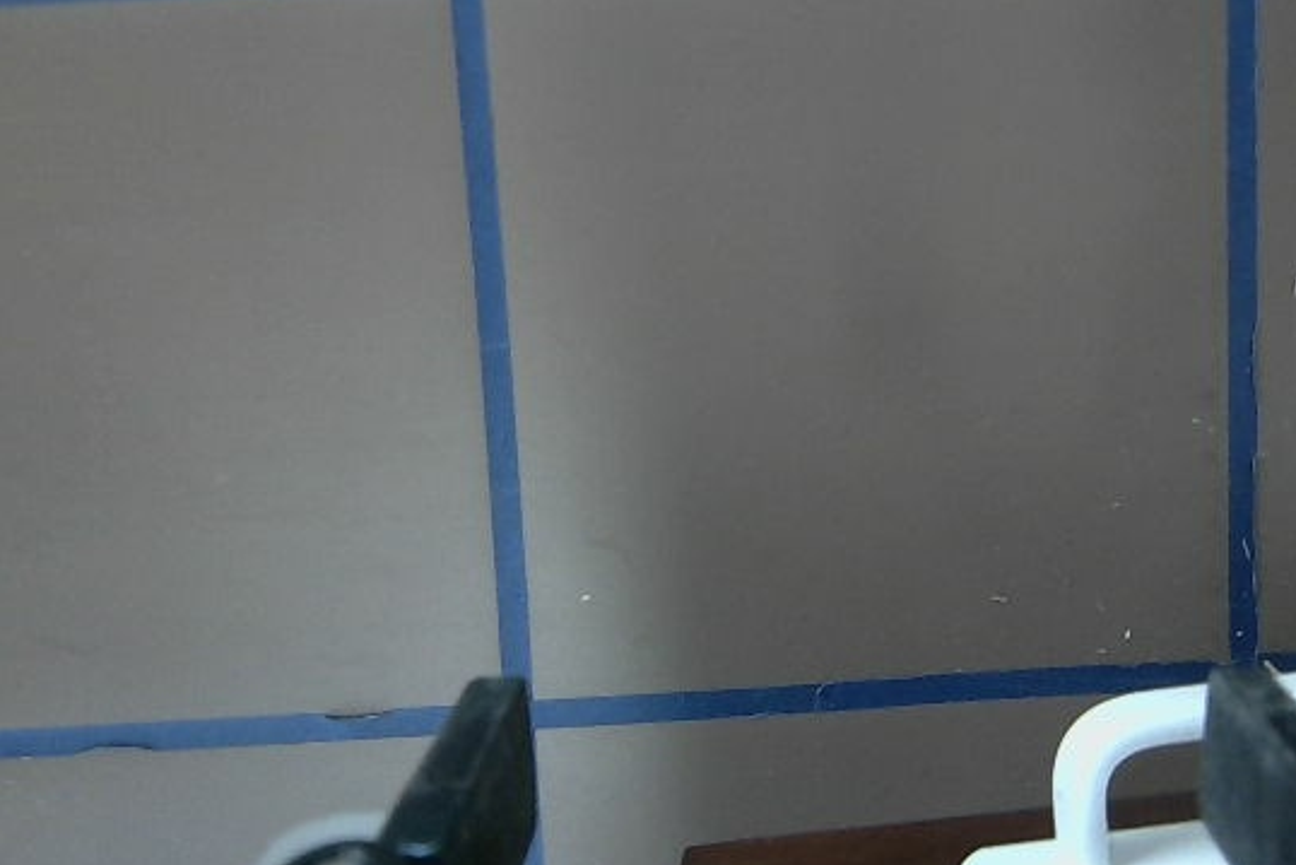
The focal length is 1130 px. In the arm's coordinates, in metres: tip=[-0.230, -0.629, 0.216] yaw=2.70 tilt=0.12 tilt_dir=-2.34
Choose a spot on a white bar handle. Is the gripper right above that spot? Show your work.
White bar handle: pixel (1162, 716)
Spot straight below the gripper: (814, 473)
Gap right in the picture ≈ 0.065 m
Gap up in the picture ≈ -0.029 m
Picture right, in the arm's axes = (cos(yaw), sin(yaw)) = (cos(2.70), sin(2.70)) = (-0.904, 0.427)
Picture up, in the arm's axes = (-sin(yaw), cos(yaw)) = (-0.427, -0.904)
Move = gap right × picture right + gap up × picture up = 0.065 × (-0.904, 0.427) + (-0.029) × (-0.427, -0.904) = (-0.046, 0.054) m
Target = tip + move = (-0.230, -0.629) + (-0.046, 0.054) = (-0.276, -0.575) m
Length of the move = √((-0.046)² + 0.054²) = 0.071 m
Lined up (within 0.02 m)? 0.071 ≥ 0.02, so no
